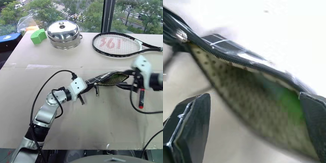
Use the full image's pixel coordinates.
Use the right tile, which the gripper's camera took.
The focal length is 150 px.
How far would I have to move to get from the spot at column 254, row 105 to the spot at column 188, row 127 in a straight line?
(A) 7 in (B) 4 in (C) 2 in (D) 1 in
B
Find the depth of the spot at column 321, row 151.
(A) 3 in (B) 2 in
A
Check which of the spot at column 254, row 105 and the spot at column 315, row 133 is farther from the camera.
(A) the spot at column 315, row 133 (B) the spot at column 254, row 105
B
